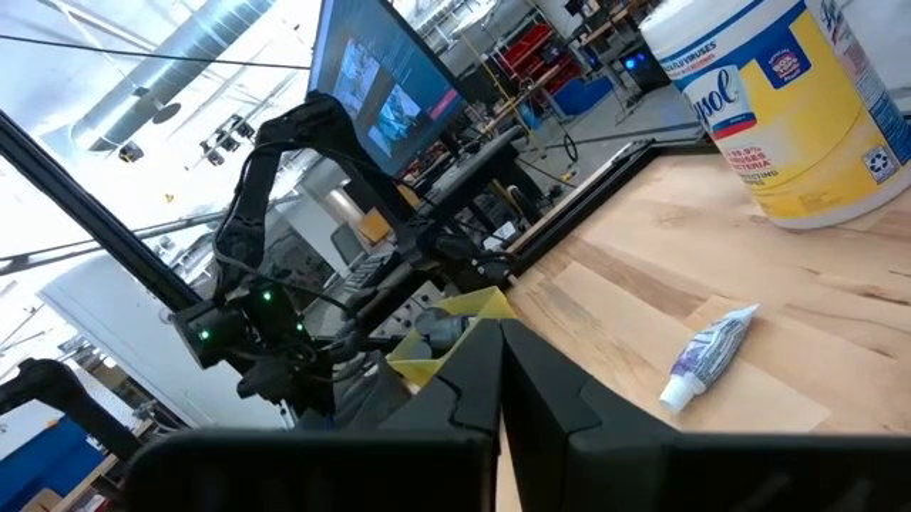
(1) how far do the fingers have to go forward to get to the tube seen at (706, 356)
(in mm)
Solution: 183 mm
(2) which direction should the robot hand go, and how much, to face the tube seen at (706, 356) straight on
(in mm)
Solution: right by 166 mm and down by 122 mm
